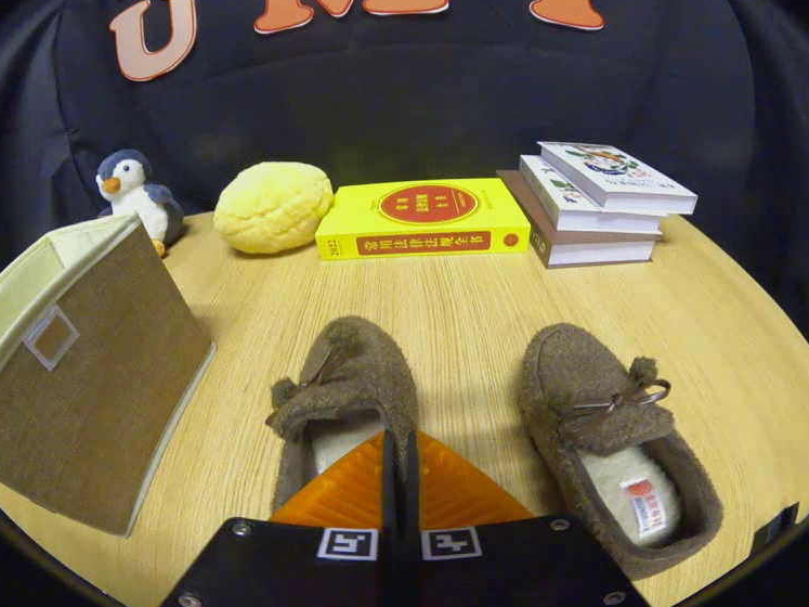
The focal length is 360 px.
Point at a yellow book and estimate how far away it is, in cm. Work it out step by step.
Location: (422, 218)
Endpoints: (322, 222), (522, 213)
Span in the image = sqrt((522 - 322)**2 + (222 - 213)**2) = 200 px
Real span ~ 25.1 cm
Depth = focal length * real span / span in the image = 360 * 25.1 / 200 = 45.2 cm
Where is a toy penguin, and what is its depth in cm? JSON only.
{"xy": [135, 192], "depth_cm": 42.9}
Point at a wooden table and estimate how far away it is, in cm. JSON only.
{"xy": [457, 319], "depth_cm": 32.9}
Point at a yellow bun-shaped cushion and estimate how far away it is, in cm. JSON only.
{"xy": [273, 206], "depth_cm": 39.1}
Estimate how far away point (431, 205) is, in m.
0.45
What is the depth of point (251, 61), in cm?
48.6
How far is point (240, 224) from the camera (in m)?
0.39
